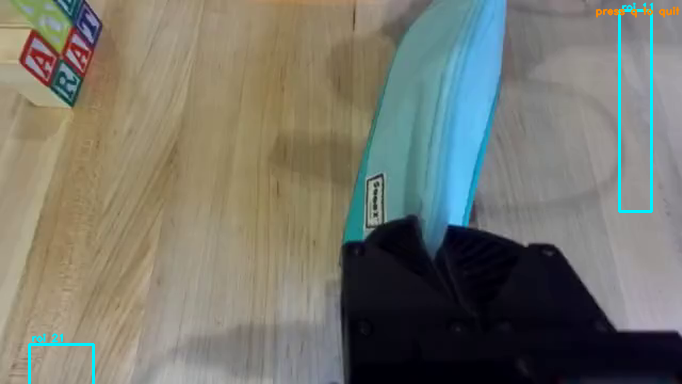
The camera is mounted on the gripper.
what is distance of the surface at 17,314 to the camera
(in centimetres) 26 centimeters.
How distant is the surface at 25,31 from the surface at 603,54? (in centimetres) 45 centimeters.
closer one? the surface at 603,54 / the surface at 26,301 The surface at 26,301.
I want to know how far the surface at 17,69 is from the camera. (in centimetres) 27 centimeters.
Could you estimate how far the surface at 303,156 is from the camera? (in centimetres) 30 centimeters.
